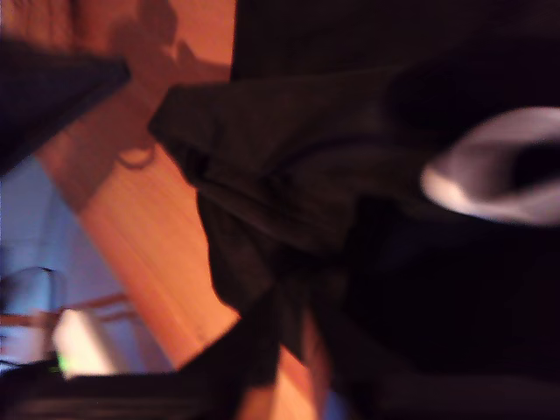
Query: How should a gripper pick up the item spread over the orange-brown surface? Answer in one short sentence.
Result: Pinch a raised fold of the fabric and lift it slowly so it doesn't snag.
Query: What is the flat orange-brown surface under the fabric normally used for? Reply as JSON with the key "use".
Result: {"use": "supporting things placed on it"}
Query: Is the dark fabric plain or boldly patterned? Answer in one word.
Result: Plain
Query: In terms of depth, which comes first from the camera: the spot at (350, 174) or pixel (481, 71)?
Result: Pixel (481, 71)
